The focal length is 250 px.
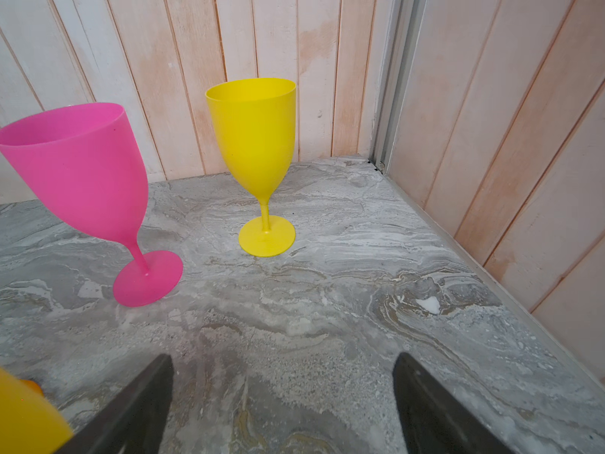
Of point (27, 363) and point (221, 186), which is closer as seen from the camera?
point (27, 363)

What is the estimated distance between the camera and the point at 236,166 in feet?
0.780

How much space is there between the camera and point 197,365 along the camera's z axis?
211mm

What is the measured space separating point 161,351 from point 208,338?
4.1 cm

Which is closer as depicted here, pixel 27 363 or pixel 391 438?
pixel 391 438

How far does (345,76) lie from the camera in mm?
445

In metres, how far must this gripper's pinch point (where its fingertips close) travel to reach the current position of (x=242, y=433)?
0.128

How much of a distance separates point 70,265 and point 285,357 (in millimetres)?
286

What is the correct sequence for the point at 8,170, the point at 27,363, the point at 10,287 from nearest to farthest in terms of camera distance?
the point at 27,363, the point at 10,287, the point at 8,170

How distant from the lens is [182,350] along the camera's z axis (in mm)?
220

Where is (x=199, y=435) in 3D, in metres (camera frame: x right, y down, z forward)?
(-0.075, 0.140, 0.178)

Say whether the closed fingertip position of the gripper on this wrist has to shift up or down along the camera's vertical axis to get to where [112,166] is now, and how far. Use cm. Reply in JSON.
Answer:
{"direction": "up", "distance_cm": 9.0}

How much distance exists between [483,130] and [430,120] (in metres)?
0.090

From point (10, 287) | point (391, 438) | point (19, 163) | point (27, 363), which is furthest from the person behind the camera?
point (10, 287)

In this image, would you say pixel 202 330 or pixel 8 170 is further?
pixel 8 170

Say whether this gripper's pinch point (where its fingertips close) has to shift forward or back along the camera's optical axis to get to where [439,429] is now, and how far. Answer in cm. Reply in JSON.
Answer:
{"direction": "back", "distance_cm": 2.2}

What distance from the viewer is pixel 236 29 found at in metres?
0.366

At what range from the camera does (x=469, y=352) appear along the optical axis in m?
0.229

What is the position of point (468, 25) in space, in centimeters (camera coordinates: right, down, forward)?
(20.5, -23.5, 33.0)

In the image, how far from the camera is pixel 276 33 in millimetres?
383

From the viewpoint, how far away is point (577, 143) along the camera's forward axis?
0.836 feet

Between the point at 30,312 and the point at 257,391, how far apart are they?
25.3 cm

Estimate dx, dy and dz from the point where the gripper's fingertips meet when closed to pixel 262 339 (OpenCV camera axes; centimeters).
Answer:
(-2.9, 4.7, 13.5)

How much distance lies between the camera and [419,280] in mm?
283

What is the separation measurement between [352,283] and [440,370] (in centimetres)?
9.9

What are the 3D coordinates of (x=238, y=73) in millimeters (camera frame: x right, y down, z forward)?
(-105, -232, 398)

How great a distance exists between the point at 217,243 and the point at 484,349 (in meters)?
0.292
